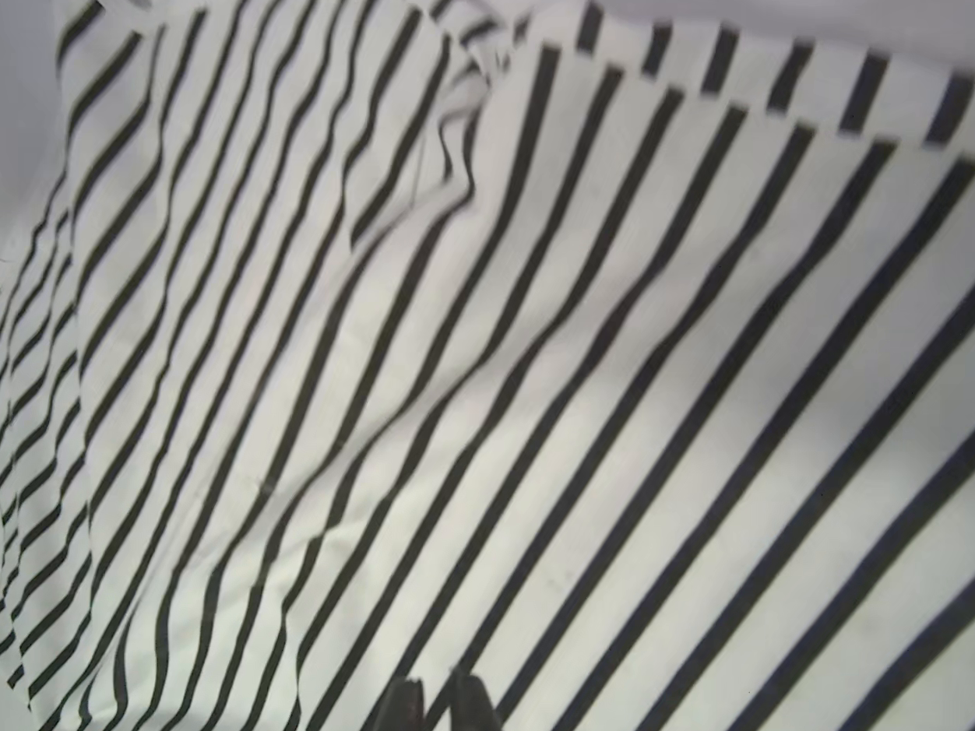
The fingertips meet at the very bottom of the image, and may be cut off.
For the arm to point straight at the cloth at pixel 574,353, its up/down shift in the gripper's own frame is 0.025 m up.
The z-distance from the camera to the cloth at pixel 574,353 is 0.168 m.
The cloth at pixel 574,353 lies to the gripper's right.
